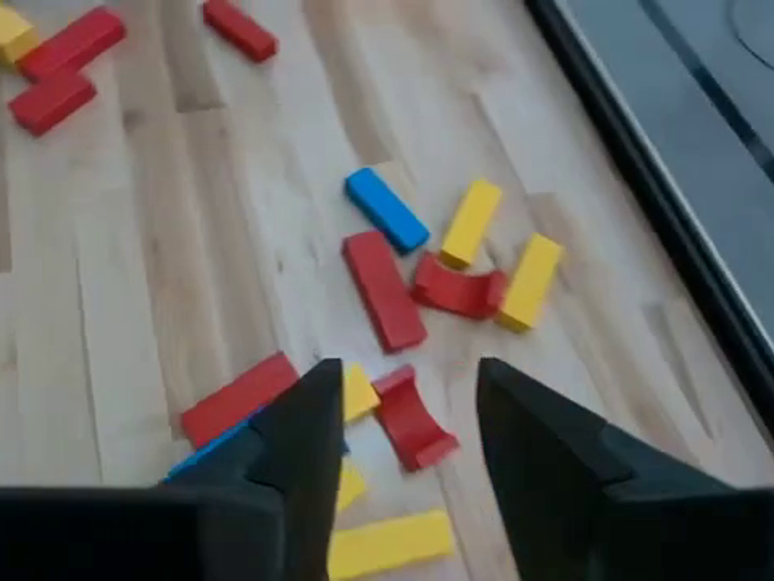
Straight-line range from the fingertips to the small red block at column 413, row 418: 24.3 centimeters.
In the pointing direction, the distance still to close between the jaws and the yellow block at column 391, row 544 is 13.7 centimeters.
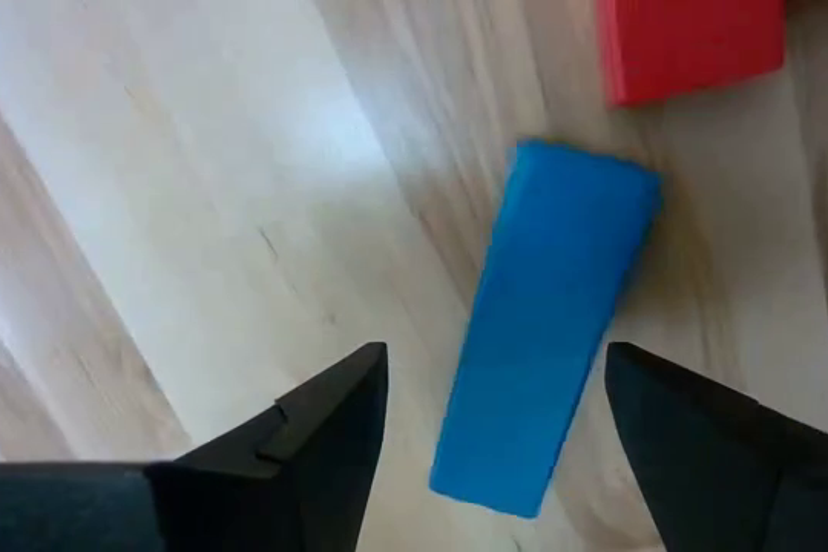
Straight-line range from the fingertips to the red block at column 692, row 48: 7.2 centimeters.
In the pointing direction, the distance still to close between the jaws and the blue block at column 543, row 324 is 0.5 centimeters.
